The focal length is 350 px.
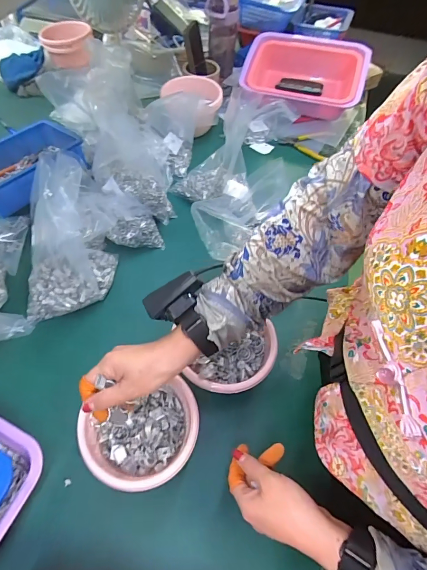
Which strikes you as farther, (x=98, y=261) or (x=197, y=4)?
(x=197, y=4)

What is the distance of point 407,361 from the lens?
24.0 cm

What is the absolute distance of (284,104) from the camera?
2.729ft

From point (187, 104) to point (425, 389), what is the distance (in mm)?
738

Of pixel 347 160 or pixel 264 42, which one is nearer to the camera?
pixel 347 160

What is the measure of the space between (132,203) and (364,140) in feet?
1.462

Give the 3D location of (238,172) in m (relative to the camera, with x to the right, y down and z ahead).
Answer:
(0.054, -0.259, 0.806)

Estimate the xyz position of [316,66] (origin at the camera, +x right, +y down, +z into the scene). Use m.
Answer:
(0.291, -0.628, 1.020)

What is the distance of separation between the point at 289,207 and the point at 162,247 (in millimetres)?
399

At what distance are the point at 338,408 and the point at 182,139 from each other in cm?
70.6

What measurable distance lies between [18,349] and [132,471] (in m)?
0.297

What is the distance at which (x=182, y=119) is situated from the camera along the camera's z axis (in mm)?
788

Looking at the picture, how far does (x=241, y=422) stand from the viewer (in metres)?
0.551

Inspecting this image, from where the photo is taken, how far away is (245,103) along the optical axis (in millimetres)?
780

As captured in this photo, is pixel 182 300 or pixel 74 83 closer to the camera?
pixel 182 300

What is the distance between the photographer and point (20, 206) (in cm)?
70.9

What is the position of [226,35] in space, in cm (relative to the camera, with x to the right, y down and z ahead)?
(3.5, -72.6, 100.8)

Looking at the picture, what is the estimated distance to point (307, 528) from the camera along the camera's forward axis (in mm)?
340

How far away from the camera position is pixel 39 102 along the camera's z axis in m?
0.979

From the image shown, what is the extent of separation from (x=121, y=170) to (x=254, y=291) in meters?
0.466

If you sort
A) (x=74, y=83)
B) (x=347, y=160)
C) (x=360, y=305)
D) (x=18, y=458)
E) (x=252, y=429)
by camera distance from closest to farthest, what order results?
1. (x=347, y=160)
2. (x=360, y=305)
3. (x=18, y=458)
4. (x=252, y=429)
5. (x=74, y=83)

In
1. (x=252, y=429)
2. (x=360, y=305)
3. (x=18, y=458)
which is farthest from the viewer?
(x=252, y=429)

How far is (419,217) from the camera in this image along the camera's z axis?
0.769 ft
